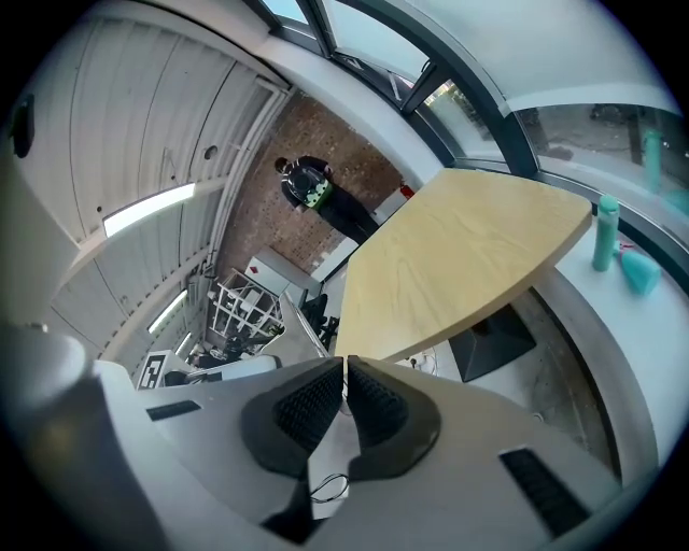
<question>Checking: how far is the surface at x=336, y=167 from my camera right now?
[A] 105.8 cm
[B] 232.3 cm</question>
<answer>B</answer>
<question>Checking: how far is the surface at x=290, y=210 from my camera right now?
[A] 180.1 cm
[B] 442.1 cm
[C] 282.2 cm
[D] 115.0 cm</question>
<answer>C</answer>
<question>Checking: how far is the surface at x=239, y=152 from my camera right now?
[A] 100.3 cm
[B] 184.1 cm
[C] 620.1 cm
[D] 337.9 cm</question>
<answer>B</answer>
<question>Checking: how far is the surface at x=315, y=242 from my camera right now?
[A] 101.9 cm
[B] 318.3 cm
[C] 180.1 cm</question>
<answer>B</answer>
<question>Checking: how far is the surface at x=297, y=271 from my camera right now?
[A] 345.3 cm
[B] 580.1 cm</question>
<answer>A</answer>
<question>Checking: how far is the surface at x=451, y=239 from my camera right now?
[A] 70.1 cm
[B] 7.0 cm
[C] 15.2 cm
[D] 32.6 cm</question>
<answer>D</answer>
